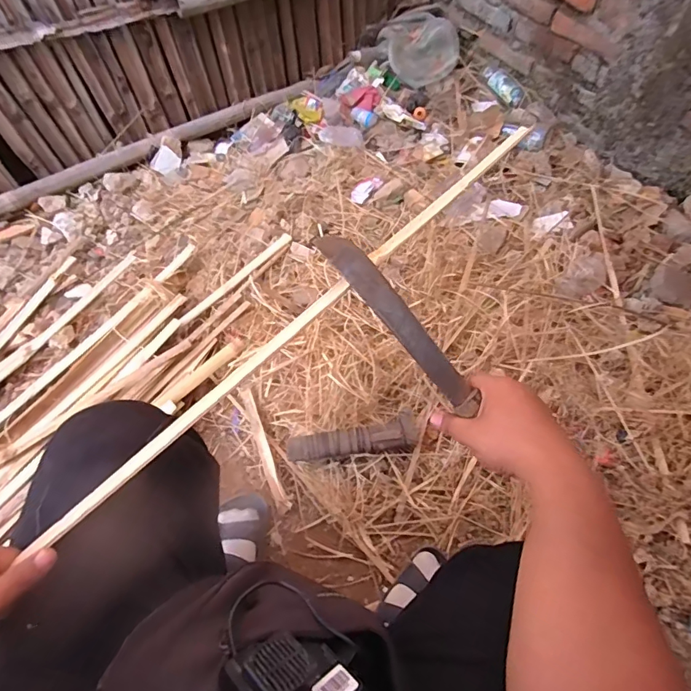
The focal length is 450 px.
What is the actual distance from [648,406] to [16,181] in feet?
4.862

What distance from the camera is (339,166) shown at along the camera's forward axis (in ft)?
3.913

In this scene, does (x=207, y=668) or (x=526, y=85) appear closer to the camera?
(x=207, y=668)

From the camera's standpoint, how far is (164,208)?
3.814 feet

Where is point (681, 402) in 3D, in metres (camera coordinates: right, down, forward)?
(0.598, 0.101, 0.809)

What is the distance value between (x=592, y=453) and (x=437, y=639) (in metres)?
0.560

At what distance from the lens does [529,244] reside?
1.011 metres

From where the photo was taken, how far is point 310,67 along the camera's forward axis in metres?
1.379

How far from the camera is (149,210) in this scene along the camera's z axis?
3.807ft

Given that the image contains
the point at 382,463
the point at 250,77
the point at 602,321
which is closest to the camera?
the point at 382,463

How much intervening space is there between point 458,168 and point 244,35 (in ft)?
2.202

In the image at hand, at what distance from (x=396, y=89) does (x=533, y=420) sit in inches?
49.35

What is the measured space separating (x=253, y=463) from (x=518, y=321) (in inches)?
23.28

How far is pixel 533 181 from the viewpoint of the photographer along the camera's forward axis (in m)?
1.156

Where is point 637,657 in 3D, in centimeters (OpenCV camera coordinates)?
(17.9, 19.1, 27.8)

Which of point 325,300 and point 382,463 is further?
point 382,463

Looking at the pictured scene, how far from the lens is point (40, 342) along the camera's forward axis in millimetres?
955

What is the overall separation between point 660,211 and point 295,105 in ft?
3.282

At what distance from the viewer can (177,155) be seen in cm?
120.1

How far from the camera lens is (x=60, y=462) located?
437 mm

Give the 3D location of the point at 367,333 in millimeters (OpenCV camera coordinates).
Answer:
(45, -24, 913)

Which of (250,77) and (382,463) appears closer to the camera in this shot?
(382,463)

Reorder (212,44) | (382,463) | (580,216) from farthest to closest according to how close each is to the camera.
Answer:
(212,44), (580,216), (382,463)
